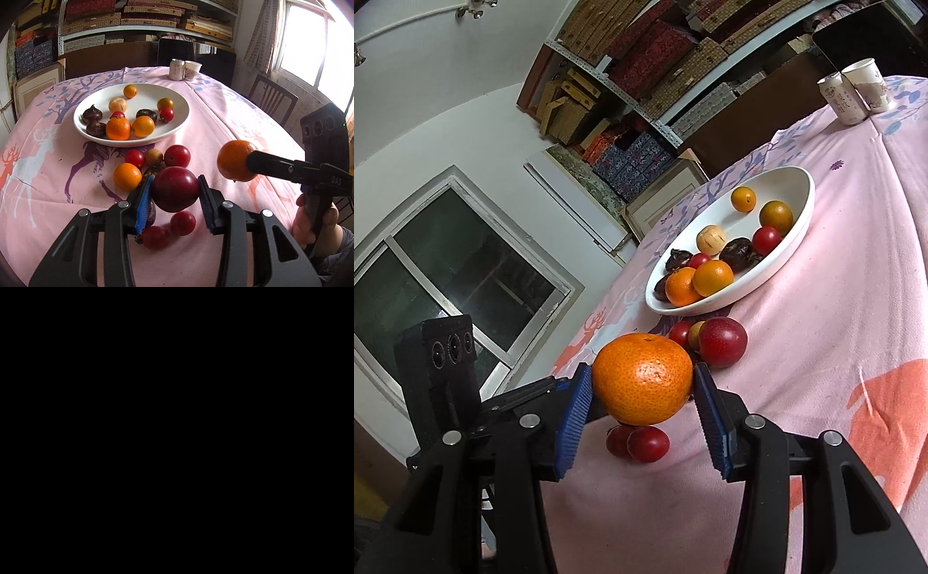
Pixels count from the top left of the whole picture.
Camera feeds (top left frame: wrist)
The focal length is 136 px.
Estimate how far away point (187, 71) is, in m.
0.52
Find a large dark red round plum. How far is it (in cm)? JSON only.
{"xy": [174, 189], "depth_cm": 9.7}
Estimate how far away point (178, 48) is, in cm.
103.6
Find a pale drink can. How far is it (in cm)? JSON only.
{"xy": [176, 69], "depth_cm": 50.0}
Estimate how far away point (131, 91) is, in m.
0.33
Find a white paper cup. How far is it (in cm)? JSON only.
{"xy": [192, 70], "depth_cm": 51.3}
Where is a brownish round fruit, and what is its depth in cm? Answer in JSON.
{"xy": [154, 157], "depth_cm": 19.5}
